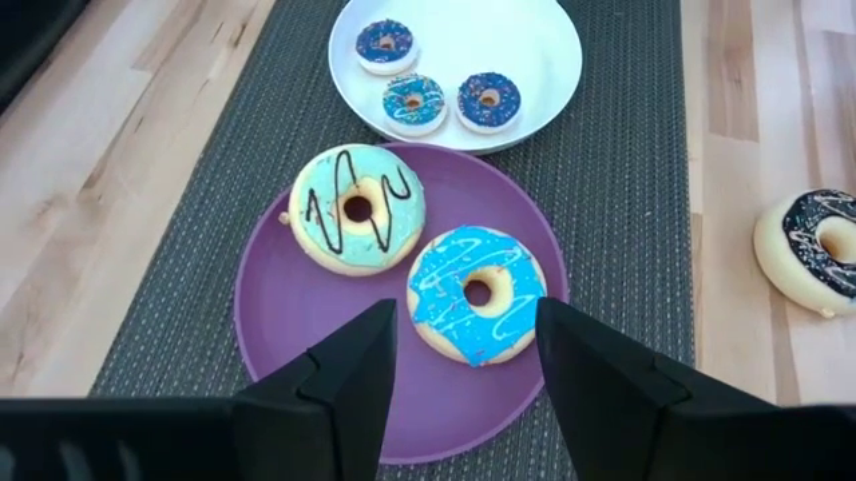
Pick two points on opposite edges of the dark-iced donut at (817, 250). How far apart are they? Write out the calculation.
Real size ~ 7.4 cm
Edges: (804, 193), (804, 306)
Apparent size = 306 - 193 = 113 px
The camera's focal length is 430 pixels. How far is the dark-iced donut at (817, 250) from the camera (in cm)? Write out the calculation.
Distance = focal length * real size / apparent size = 430 * 7.4 / 113 = 28.2 cm
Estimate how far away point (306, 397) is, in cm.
6.0
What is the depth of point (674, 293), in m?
0.284
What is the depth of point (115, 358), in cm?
26.3
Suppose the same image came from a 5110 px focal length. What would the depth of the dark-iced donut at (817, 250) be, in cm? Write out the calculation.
Distance = focal length * real size / apparent size = 5110 * 7.4 / 113 = 334.6 cm
